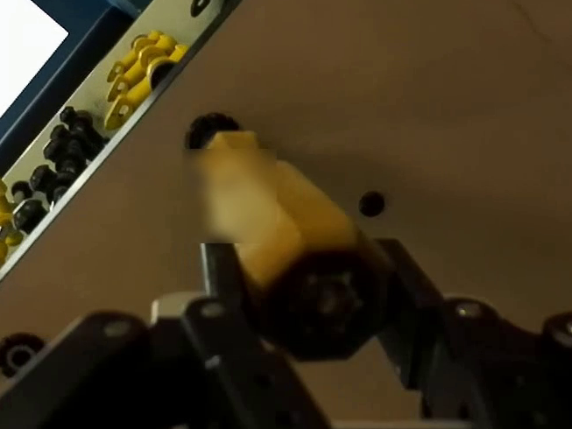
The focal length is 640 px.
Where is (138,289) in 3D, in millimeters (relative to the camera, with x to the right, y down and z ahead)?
(-73, 37, 312)

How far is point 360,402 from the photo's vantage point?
0.367 m

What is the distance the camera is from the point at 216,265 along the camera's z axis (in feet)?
0.486

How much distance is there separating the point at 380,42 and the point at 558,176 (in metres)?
0.118

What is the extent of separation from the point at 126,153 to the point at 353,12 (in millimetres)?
123

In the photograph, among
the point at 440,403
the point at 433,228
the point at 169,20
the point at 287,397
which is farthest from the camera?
the point at 169,20

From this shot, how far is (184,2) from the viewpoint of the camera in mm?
801

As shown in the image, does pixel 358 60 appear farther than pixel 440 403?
Yes

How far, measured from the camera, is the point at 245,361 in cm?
10.4

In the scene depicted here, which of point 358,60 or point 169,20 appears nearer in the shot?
point 358,60

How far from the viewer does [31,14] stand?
2809 mm

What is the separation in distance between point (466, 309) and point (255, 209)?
0.186ft

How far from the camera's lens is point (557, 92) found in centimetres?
33.7

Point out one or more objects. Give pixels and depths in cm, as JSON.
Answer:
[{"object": "rod handle", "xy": [304, 228], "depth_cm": 14.5}]

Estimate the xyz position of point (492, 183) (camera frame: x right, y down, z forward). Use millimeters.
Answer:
(102, -16, 347)

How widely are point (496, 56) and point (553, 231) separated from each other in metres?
0.099

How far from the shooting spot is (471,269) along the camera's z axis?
0.359 m

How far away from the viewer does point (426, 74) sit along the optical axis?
0.321 m
